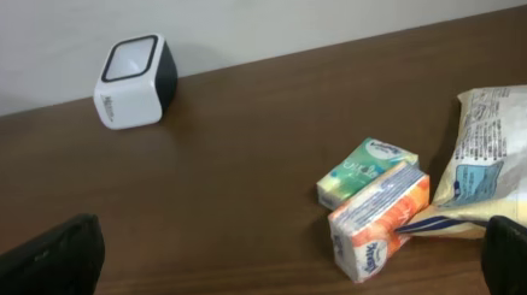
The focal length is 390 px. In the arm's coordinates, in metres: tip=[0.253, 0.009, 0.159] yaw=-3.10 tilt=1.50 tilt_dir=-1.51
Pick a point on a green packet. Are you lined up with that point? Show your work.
Green packet: pixel (375, 157)
Where the gripper would land, going straight down: below the image
Offset right in the image ≈ 0.039 m
Offset up in the image ≈ 0.196 m
Image right, in the arm's axes = (cos(yaw), sin(yaw)) = (cos(-3.10), sin(-3.10)) = (-0.999, -0.042)
Image up, in the arm's axes = (-sin(yaw), cos(yaw)) = (0.042, -0.999)
Move = offset right × image right + offset up × image up = 0.039 × (-0.999, -0.042) + 0.196 × (0.042, -0.999) = (-0.031, -0.197) m
New position = tip + move = (0.253, 0.009) + (-0.031, -0.197) = (0.222, -0.188) m
Distance to move = √((-0.031)² + (-0.197)²) = 0.199 m
Lined up (within 0.02 m)? 0.199 ≥ 0.02, so no
